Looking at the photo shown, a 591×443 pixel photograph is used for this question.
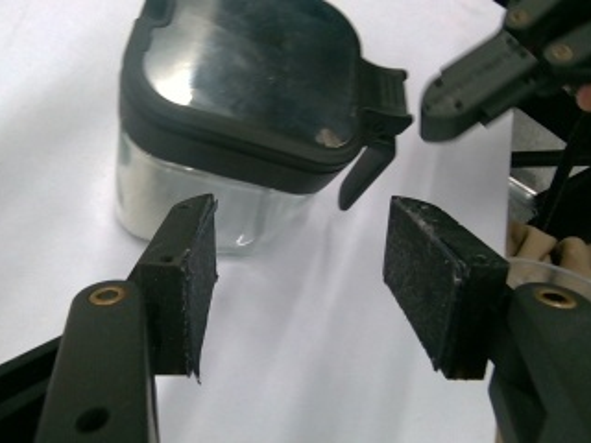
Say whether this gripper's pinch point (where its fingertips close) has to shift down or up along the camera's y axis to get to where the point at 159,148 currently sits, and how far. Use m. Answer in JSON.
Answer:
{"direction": "up", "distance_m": 0.023}

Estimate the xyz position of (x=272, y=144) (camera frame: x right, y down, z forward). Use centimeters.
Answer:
(-0.7, -2.1, 11.1)

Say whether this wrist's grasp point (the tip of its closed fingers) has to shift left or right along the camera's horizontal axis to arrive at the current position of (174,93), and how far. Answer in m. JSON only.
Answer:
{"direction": "left", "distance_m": 0.033}

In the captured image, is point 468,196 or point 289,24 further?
point 468,196

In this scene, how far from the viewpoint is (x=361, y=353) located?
0.194 m

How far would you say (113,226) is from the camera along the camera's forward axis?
169mm

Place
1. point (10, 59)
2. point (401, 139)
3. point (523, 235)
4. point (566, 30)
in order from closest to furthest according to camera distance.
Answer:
1. point (566, 30)
2. point (10, 59)
3. point (401, 139)
4. point (523, 235)

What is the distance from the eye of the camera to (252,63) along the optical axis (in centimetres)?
12.0

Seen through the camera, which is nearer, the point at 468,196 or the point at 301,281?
the point at 301,281

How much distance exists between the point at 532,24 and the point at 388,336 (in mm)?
145

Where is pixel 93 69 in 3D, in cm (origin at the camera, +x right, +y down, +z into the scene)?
(-10.4, -7.8, 19.7)

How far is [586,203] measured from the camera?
443 millimetres

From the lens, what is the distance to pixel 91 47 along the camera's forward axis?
0.663ft

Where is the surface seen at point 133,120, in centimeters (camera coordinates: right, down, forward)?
(-4.5, -2.8, 10.8)

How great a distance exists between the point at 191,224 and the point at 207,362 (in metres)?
0.095

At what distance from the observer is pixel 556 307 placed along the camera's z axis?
6.9cm

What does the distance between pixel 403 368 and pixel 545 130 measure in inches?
57.54

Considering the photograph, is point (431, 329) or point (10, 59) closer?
point (431, 329)

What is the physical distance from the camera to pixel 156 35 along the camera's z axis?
111mm

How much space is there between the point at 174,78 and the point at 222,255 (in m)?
0.095

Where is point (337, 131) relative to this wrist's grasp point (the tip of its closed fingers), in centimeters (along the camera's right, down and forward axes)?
(1.2, -2.9, 0.9)

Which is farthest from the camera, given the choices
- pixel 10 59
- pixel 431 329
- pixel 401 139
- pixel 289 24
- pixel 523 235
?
pixel 523 235

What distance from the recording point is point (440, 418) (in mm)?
198

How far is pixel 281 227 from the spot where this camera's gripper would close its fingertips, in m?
0.092

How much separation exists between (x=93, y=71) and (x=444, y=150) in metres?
0.222

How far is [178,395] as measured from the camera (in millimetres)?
153

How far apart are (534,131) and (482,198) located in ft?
4.315
